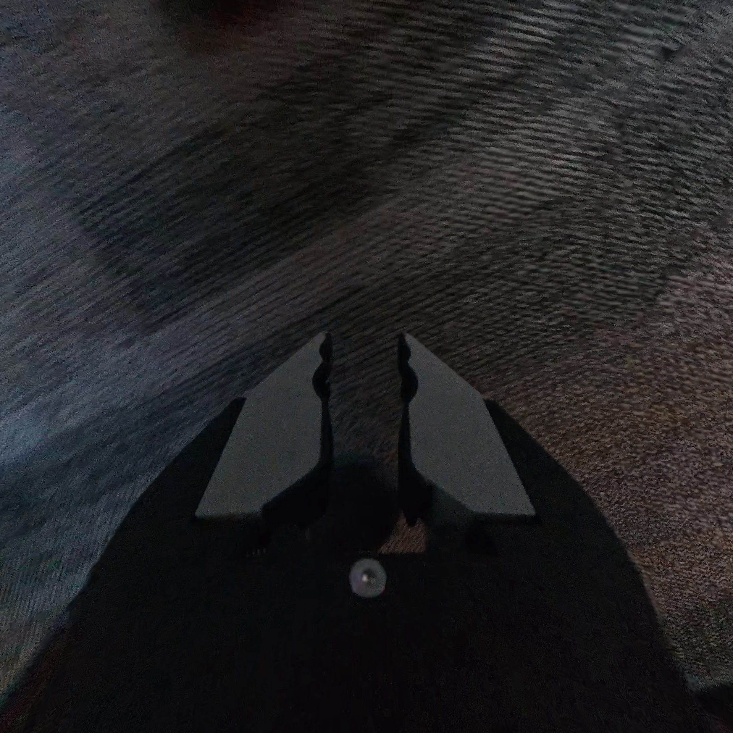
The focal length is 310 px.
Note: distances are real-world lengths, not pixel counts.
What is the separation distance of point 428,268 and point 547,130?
6.10 inches

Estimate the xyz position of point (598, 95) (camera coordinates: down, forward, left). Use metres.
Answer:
(-0.237, 0.269, -0.203)

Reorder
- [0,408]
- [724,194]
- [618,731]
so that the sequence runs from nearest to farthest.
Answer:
[618,731] → [724,194] → [0,408]

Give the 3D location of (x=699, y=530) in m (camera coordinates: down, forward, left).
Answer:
(0.199, 0.374, -0.405)

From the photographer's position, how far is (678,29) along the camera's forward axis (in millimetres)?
255

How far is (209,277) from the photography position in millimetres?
319

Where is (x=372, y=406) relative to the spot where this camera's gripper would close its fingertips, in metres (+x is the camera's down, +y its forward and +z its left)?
(0.059, 0.197, -0.007)

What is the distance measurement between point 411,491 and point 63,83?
1.489 feet

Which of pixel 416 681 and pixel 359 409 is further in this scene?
pixel 359 409

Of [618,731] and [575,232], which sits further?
[575,232]

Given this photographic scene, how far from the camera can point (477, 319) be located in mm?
321

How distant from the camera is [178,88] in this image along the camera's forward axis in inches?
10.93

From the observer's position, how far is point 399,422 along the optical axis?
35.4cm

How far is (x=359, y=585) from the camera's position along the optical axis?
5.1 cm

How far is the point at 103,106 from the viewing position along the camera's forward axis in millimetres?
283

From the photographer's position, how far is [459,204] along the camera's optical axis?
294 millimetres

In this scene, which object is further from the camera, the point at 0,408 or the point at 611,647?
the point at 0,408

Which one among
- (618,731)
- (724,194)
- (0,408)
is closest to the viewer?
(618,731)

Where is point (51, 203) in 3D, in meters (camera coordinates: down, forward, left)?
(-0.162, 0.305, 0.313)

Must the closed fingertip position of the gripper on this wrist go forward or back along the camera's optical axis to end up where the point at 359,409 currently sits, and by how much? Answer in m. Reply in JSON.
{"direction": "forward", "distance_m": 0.198}

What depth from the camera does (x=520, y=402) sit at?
1.123 feet

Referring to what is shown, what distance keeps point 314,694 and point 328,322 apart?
0.304m

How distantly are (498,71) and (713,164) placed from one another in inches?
8.38

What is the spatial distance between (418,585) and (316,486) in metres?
0.030

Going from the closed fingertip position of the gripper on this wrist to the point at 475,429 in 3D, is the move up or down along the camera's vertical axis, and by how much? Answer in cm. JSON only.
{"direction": "down", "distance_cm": 3.1}

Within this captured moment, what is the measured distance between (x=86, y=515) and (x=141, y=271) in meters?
0.329

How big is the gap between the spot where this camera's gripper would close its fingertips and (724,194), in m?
0.385
